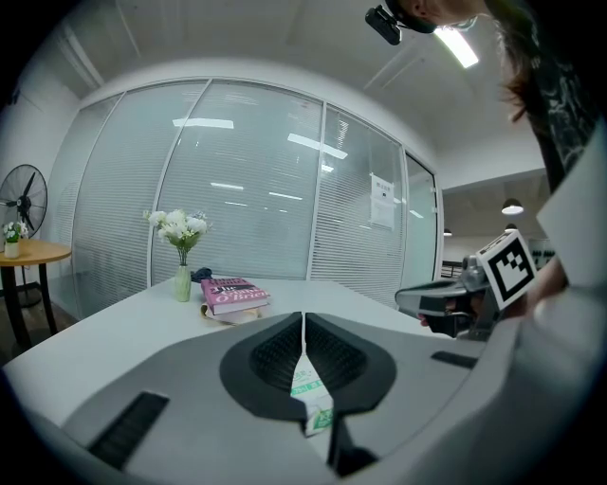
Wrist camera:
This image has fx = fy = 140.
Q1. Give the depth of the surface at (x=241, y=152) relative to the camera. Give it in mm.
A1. 860 millimetres.

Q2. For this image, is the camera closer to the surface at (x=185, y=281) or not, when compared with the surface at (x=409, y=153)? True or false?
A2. True.

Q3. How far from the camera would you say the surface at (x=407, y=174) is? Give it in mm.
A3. 1426 millimetres.

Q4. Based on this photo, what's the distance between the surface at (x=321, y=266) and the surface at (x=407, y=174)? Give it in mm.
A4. 1561 millimetres.

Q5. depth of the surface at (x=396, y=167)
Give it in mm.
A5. 1394 millimetres.

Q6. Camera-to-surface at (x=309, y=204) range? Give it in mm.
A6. 1015 millimetres.

